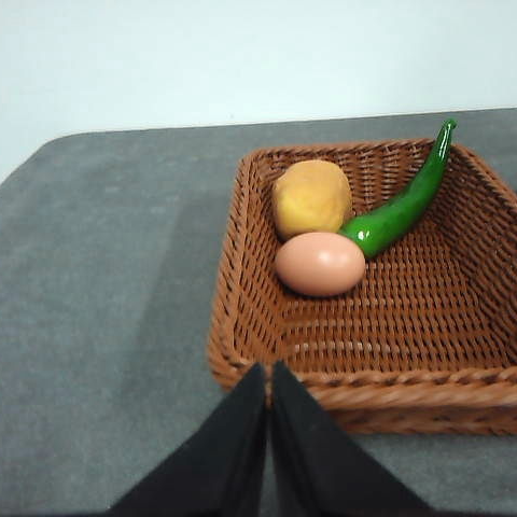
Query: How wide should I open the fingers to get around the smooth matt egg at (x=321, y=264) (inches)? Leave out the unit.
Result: 2
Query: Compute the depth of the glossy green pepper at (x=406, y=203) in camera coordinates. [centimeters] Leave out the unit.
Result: 38
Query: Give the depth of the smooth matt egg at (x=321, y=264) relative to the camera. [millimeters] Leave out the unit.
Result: 309
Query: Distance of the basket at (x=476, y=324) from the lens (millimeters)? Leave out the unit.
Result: 305
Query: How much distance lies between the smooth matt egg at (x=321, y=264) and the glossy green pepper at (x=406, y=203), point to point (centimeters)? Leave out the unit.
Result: 11
